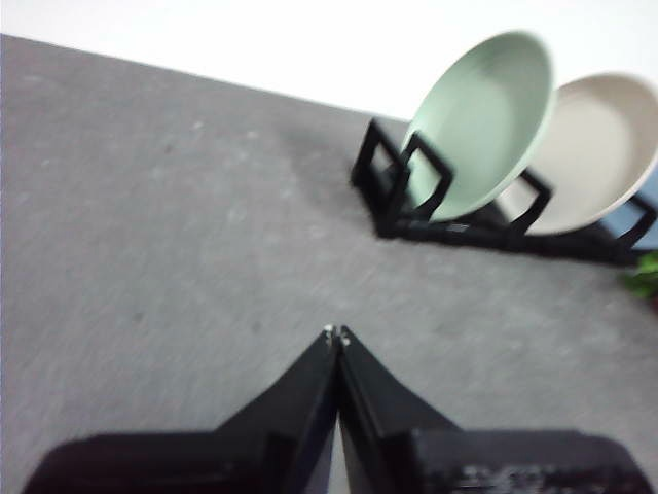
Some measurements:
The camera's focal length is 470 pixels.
Question: Please tell me the depth of the spot at pixel [488, 304] as seen from the camera. [m]
Answer: That's 0.419 meters.

Question: The spot at pixel [39, 157] or the spot at pixel [74, 346]: which one is farther away from the camera?
Answer: The spot at pixel [39, 157] is the farther one.

Question: how far the spot at pixel [470, 373] from the spot at pixel [116, 215]
[m]
Answer: Close to 0.296 meters.

Question: Which one is deeper in the image, the spot at pixel [372, 164] or the spot at pixel [116, 215]?
Answer: That would be the spot at pixel [372, 164].

Question: i need the depth for the spot at pixel [592, 336]
[m]
Answer: Looks like 0.419 meters.

Question: From where this photo was taken, how far away is the spot at pixel [470, 373]? [m]
Answer: It's about 0.337 meters away.

Question: How far does the spot at pixel [39, 157] sit from the spot at pixel [592, 336]? [m]
Answer: 0.510 meters or so.

